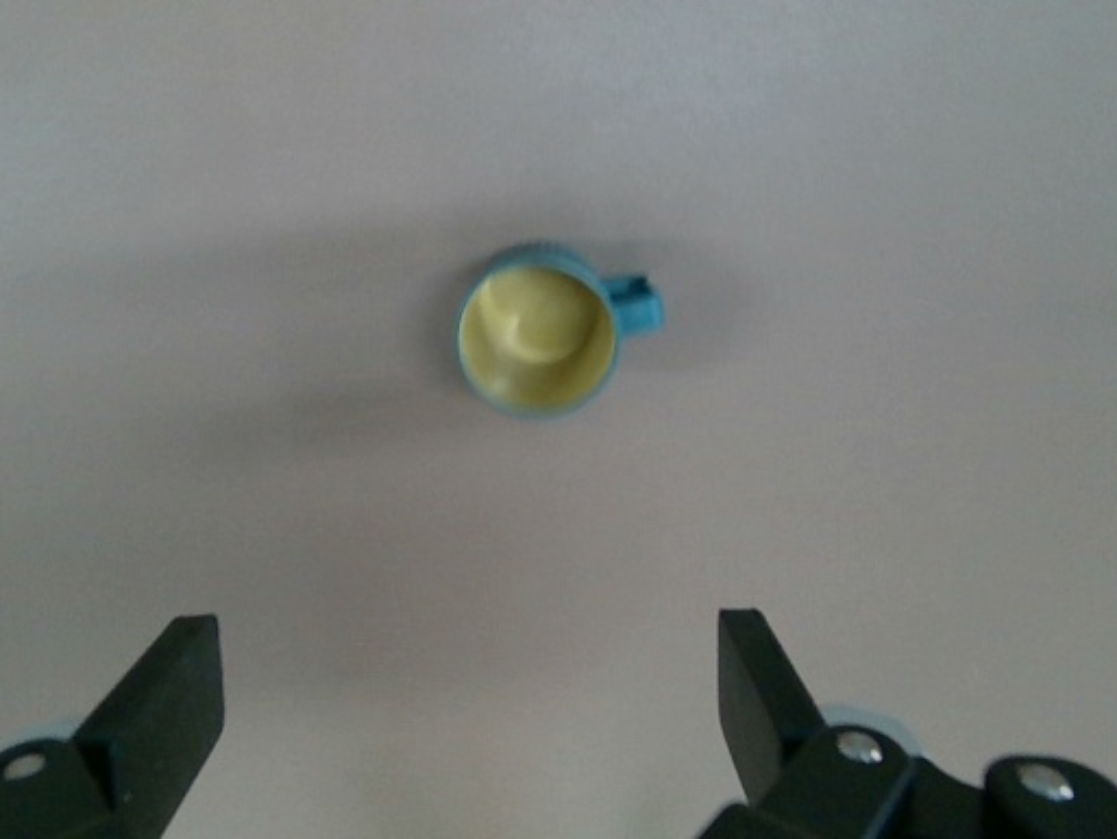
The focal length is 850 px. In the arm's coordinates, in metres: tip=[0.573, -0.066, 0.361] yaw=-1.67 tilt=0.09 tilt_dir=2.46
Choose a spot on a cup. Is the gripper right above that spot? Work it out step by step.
Cup: at (543, 321)
Spot straight below the gripper: (531, 307)
Gap right in the image ~ 0.007 m
Gap up in the image ~ -0.008 m
Image right, in the arm's axes = (cos(yaw), sin(yaw)) = (cos(-1.67), sin(-1.67)) = (-0.099, -0.995)
Image up, in the arm's axes = (-sin(yaw), cos(yaw)) = (0.995, -0.099)
Move = gap right * image right + gap up * image up = 0.007 * (-0.099, -0.995) + (-0.008) * (0.995, -0.099) = (-0.009, -0.006) m
New position = tip + move = (0.573, -0.066) + (-0.009, -0.006) = (0.564, -0.072) m
Length of the move = sqrt((-0.009)**2 + (-0.006)**2) = 0.011 m
Lined up (within 0.02 m)? 0.011 < 0.02, so yes
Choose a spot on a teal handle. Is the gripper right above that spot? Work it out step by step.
Teal handle: at (639, 306)
Spot straight below the gripper: (531, 307)
Gap right in the image ~ 0.062 m
Gap up in the image ~ 0.005 m
Image right, in the arm's axes = (cos(yaw), sin(yaw)) = (cos(-1.67), sin(-1.67)) = (-0.099, -0.995)
Image up, in the arm's axes = (-sin(yaw), cos(yaw)) = (0.995, -0.099)
Move = gap right * image right + gap up * image up = 0.062 * (-0.099, -0.995) + 0.005 * (0.995, -0.099) = (-0.001, -0.062) m
New position = tip + move = (0.573, -0.066) + (-0.001, -0.062) = (0.572, -0.128) m
Length of the move = sqrt((-0.001)**2 + (-0.062)**2) = 0.062 m
Lined up (within 0.02 m)? 0.062 >= 0.02, so no
